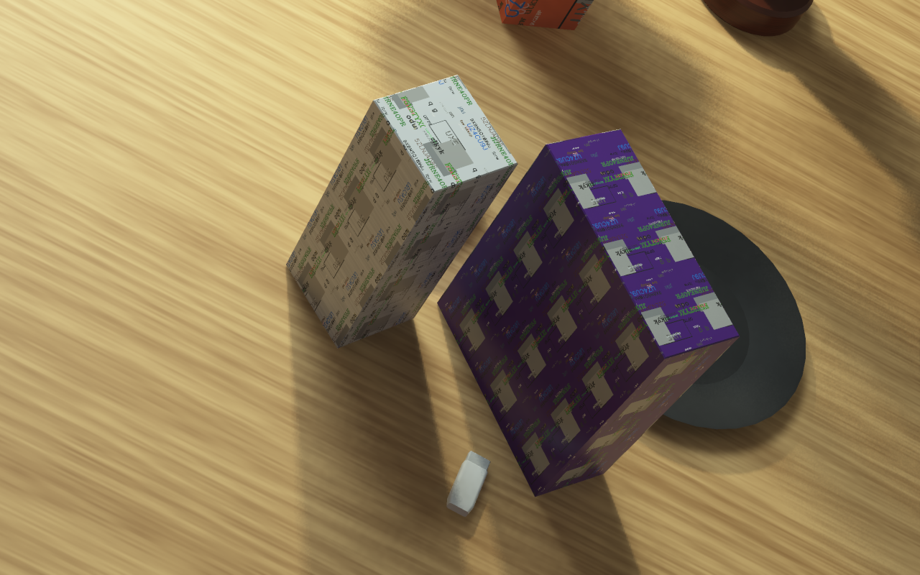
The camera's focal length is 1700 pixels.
What's the depth of the spot at (223,162) in this frame (meters)?
1.3
How far away does the plug at pixel (468,484) sit from the point where this was shot (meters)?
1.2
what is distance of the box at pixel (399,208) to the camera
Measure in meters.
1.1
